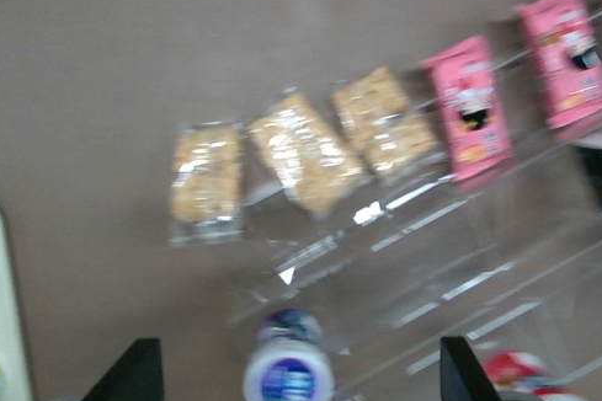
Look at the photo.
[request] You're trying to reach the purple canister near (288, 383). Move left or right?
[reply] left
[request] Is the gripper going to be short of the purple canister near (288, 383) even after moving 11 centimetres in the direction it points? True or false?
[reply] true
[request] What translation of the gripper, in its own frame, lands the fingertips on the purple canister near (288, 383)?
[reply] left 2.4 centimetres, down 11.1 centimetres and forward 16.1 centimetres
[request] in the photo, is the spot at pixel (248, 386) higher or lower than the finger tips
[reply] lower
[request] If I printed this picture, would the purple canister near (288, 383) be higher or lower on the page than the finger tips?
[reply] lower
